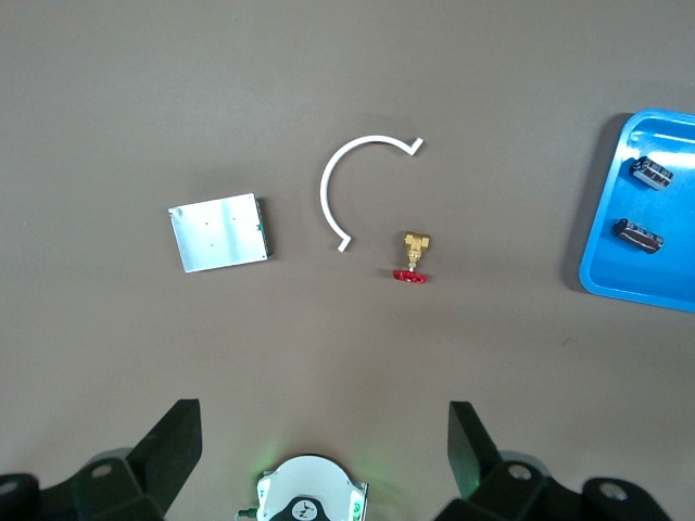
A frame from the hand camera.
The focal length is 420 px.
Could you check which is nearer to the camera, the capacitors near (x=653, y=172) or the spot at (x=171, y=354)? the capacitors near (x=653, y=172)
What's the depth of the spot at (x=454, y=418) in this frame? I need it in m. 0.143 m
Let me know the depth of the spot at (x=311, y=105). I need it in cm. 60.7 cm
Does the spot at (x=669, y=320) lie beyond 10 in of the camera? yep
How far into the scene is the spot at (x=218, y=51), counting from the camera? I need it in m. 0.596 m
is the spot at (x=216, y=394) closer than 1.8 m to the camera yep
